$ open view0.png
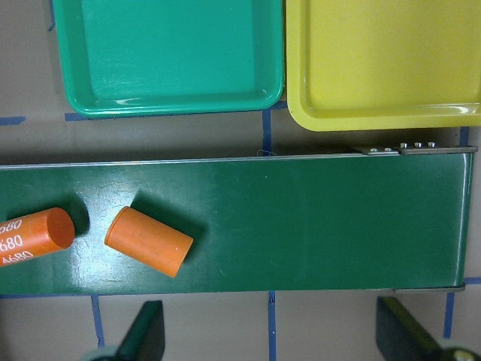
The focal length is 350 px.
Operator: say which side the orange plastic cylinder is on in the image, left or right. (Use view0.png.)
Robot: left
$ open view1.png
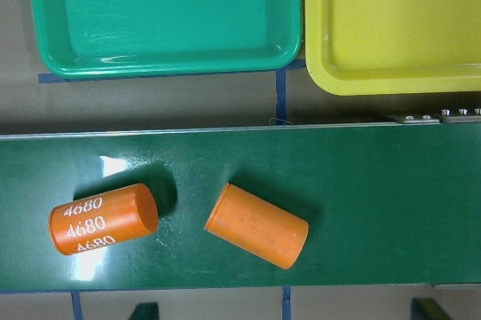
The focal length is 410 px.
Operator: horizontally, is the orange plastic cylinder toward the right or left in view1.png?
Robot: left
